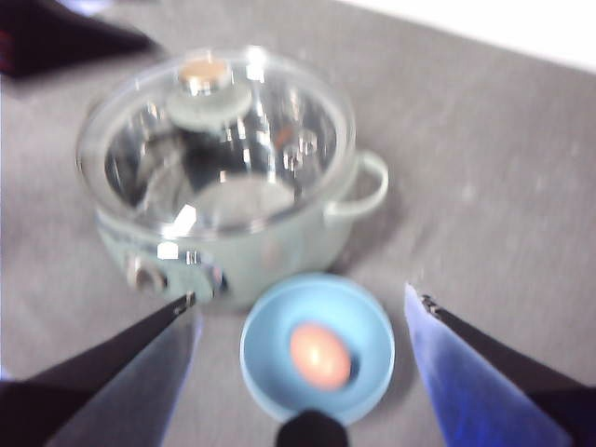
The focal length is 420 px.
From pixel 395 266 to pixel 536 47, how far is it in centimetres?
49.1

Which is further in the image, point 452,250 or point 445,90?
point 445,90

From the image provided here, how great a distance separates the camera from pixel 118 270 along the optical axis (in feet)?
1.451

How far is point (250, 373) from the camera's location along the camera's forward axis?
12.58 inches

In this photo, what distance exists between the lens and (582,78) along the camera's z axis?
0.639 meters

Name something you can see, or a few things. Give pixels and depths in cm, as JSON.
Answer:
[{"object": "pale orange-brown egg", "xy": [318, 354], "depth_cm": 34.3}]

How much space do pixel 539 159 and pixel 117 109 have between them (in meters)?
0.492

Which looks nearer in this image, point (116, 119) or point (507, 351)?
point (507, 351)

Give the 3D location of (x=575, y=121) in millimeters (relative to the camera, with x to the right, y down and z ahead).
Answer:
(370, -138, 576)

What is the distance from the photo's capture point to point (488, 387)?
8.8 cm

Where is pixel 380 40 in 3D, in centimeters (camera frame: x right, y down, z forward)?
(12.9, -31.3, 72.5)

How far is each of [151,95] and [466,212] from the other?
1.186 ft

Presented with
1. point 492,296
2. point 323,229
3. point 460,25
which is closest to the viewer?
point 323,229

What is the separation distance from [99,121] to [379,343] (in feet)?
1.021

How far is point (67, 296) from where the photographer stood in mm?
423

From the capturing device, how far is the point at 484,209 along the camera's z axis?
486 mm

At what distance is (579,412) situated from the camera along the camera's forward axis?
64 millimetres

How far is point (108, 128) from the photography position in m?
0.379
